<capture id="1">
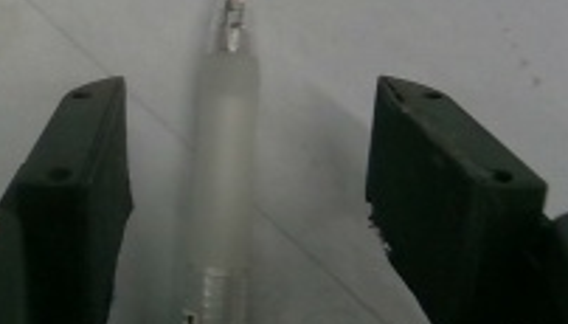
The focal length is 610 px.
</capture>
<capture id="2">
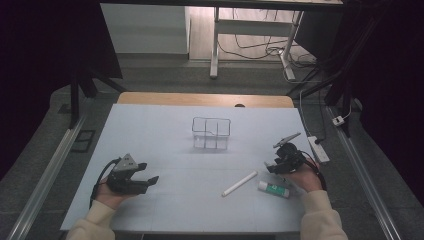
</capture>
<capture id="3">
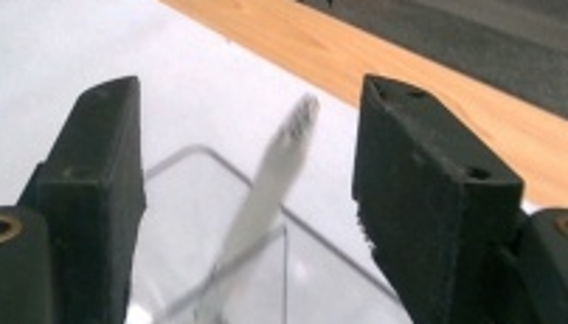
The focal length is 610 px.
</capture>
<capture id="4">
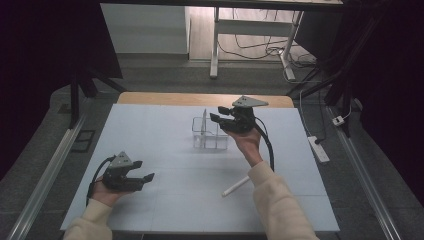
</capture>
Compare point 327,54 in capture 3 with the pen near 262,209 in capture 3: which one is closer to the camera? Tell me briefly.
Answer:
the pen near 262,209 in capture 3
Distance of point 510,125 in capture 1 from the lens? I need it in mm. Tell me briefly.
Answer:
Approximately 129 mm.
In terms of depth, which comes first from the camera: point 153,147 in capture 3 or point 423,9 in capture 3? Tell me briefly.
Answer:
That would be point 153,147 in capture 3.
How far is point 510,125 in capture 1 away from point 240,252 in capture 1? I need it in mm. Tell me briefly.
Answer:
Around 60 mm, point to point.
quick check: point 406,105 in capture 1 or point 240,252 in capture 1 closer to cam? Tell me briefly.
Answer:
It's point 406,105 in capture 1.
